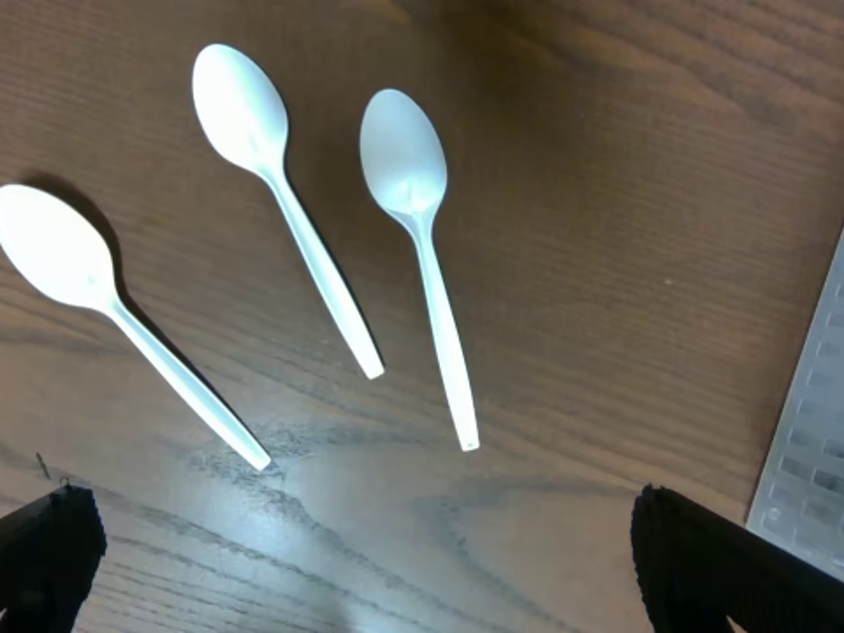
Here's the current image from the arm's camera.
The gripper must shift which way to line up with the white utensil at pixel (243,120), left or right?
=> left
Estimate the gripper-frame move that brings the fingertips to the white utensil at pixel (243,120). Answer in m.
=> left: 0.052m, up: 0.039m, forward: 0.198m
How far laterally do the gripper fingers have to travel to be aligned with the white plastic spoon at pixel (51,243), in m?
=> left: 0.138m
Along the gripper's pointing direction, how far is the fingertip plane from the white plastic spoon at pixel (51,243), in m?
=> 0.173m
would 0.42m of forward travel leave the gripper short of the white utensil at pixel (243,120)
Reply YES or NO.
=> NO
